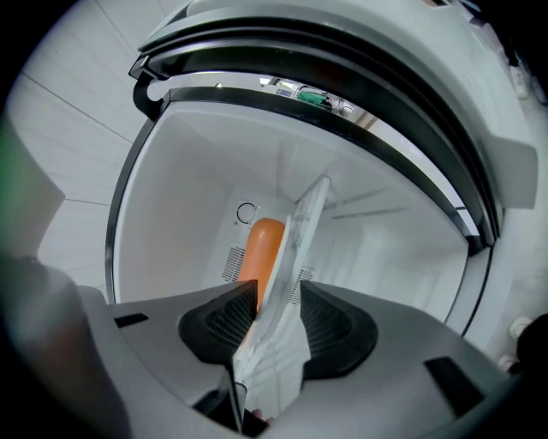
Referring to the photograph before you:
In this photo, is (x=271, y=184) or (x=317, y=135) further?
(x=271, y=184)

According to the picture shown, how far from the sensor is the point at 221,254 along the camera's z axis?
0.263m

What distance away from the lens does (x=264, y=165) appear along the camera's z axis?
0.134 metres

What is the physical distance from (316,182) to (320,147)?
0.053 m

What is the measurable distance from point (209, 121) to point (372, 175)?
136 mm

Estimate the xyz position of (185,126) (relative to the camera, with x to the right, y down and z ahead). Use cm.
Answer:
(-8.3, -8.4, 8.9)

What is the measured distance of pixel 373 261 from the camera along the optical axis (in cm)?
26.9

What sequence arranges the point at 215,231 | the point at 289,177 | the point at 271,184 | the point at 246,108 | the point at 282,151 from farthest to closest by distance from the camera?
the point at 215,231
the point at 271,184
the point at 289,177
the point at 282,151
the point at 246,108

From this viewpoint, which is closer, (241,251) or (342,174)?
(342,174)

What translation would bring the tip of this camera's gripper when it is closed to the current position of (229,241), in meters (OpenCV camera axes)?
(-0.092, -0.004, 0.158)

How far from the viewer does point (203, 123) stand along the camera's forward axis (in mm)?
85

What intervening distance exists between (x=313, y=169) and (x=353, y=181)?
3.7 cm

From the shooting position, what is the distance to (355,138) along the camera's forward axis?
0.071 m

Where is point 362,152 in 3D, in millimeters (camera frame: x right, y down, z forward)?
(61, -46, 75)

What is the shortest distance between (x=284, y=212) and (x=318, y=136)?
0.196 metres

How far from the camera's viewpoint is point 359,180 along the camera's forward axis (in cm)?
9.8

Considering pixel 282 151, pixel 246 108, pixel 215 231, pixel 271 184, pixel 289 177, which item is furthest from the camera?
pixel 215 231

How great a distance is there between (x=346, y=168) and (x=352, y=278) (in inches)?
11.38

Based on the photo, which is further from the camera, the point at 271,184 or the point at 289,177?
the point at 271,184

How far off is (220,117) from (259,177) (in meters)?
0.095

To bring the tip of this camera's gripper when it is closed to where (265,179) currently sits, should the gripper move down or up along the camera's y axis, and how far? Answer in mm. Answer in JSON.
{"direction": "up", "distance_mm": 106}

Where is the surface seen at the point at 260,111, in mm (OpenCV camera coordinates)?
(-10, -72, 72)

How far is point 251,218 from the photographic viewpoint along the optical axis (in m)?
0.267

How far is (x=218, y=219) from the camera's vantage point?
0.257 metres

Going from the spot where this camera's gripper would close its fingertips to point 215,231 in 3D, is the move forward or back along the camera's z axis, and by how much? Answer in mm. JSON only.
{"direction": "forward", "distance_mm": 150}

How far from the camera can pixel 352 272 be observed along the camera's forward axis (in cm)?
27.2

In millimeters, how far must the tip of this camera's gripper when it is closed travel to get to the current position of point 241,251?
172
